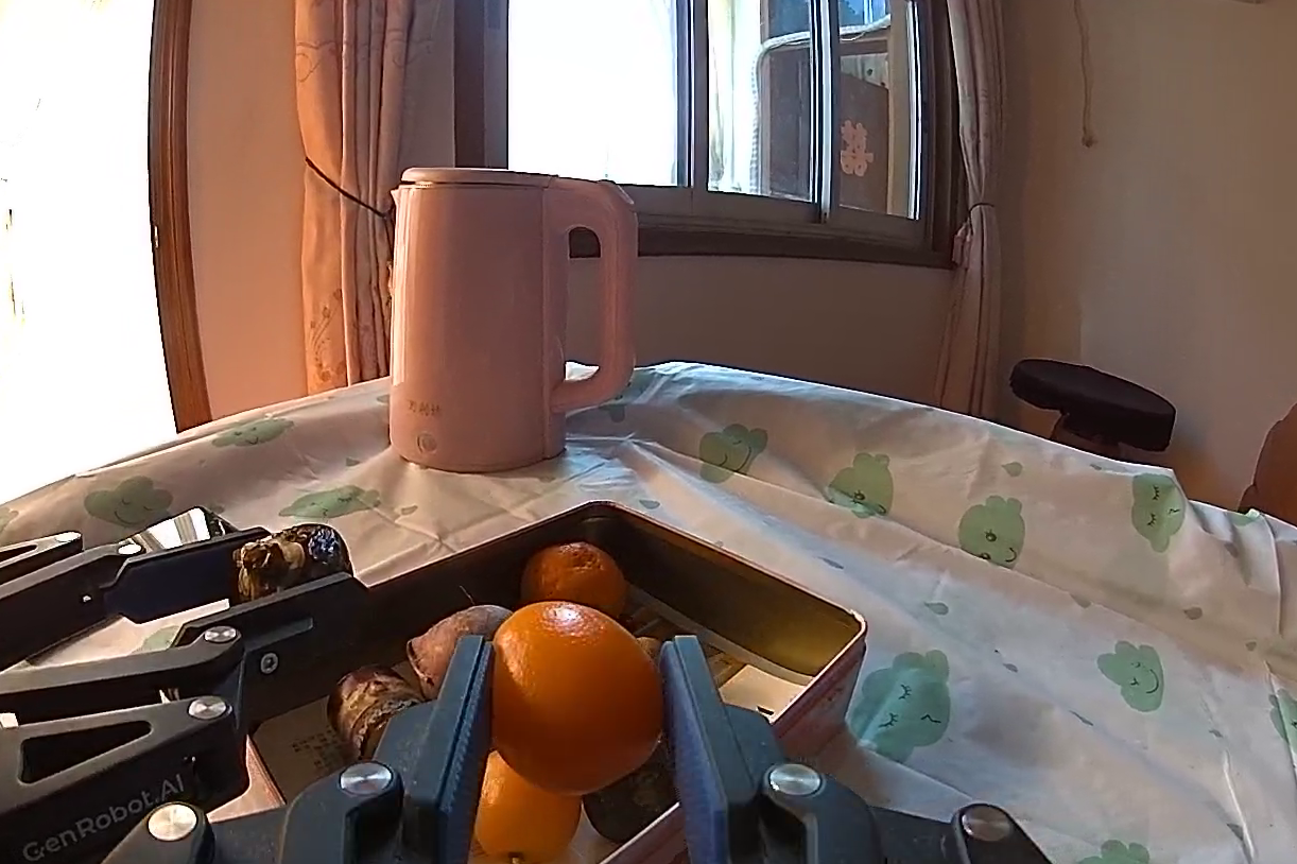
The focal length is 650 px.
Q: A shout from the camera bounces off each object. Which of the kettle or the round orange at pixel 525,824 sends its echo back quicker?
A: the round orange
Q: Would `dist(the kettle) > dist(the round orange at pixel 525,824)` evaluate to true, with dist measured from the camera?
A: yes
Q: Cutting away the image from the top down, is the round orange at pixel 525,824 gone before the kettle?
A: no
